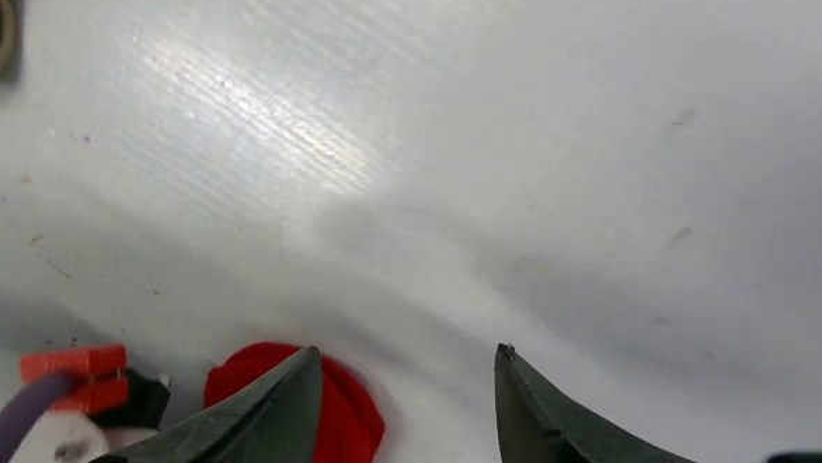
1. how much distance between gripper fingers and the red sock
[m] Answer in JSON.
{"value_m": 0.093}
